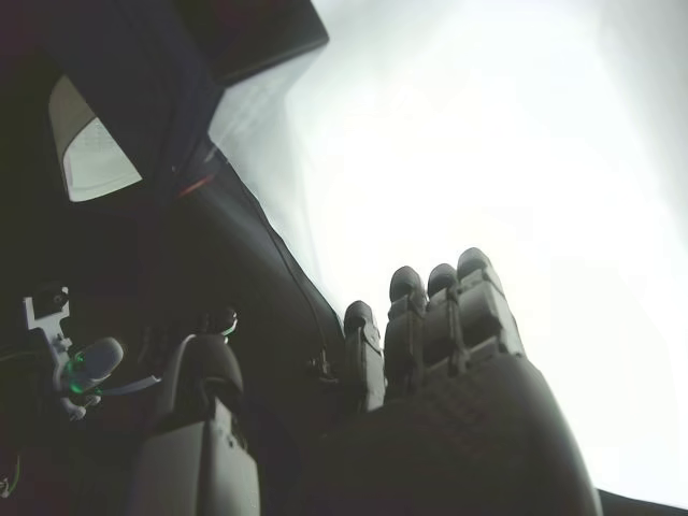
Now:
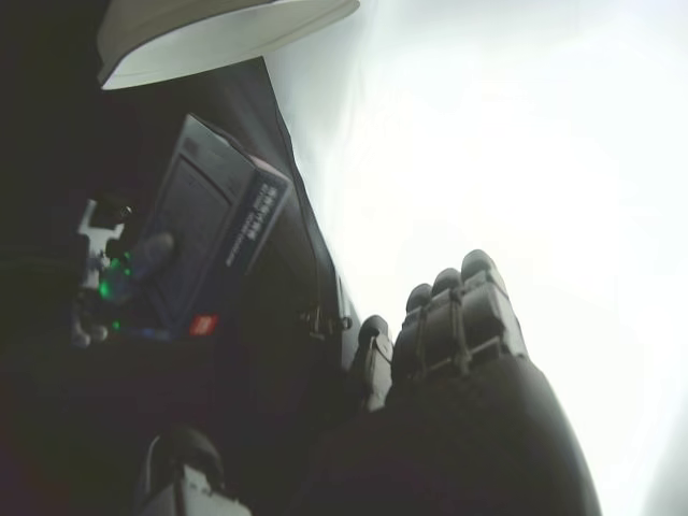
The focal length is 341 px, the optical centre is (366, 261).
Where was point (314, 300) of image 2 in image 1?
[321, 345]
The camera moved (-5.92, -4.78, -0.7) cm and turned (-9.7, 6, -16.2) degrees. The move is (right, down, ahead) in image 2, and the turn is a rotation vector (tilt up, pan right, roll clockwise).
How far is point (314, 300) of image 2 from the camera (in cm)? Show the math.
Same point in image 1: (321, 345)
Lens distortion: small
Without the rotation = (321, 345) rotated by (9.7, -6, 16.2) degrees = (272, 267)
Disparity in x = 272 - 314 = -42 px
Pixels from centre = 272 - 366 = -94 px
Depth = (focal length · move right - pixels from centre · move ahead) / disparity = (341 · (-5.92) - (-94) · (-0.7)) / (-42) = (-2018.72 - 65.8) / (-42) = -2084.52 / (-42) = 49.6 cm
